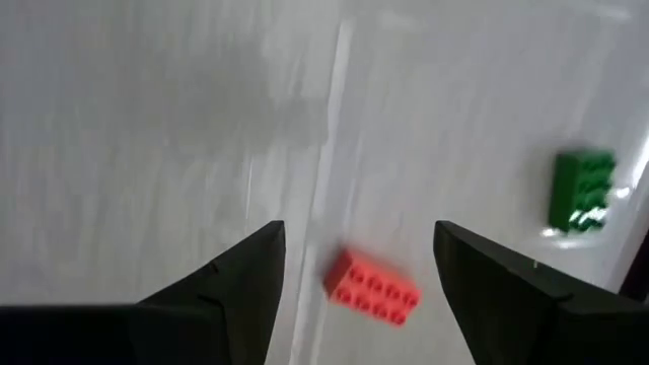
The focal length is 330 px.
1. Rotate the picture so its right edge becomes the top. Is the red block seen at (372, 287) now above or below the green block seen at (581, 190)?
below
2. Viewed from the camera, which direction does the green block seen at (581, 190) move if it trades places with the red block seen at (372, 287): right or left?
left
